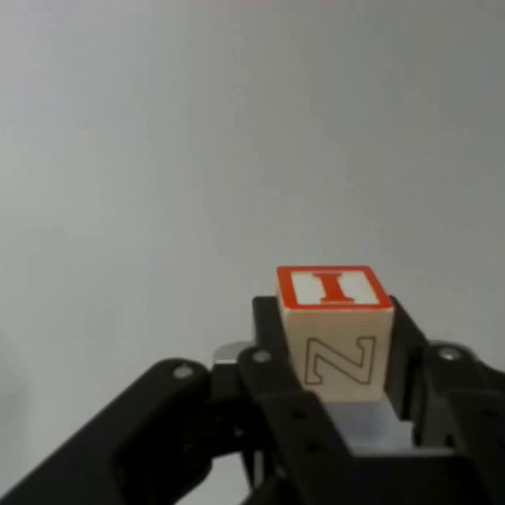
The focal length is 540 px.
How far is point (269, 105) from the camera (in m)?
0.18
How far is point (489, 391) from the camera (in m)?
0.11
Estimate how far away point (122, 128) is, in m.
0.18
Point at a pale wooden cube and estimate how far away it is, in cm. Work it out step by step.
Position in the image: (345, 358)
Edge pixels: (335, 266), (335, 402)
Size in pixels = 402 - 266 = 136 px
Physical size ≈ 4.1 cm
Distance = focal length × physical size / size in pixels = 540 × 4.1 / 136 = 16.3 cm
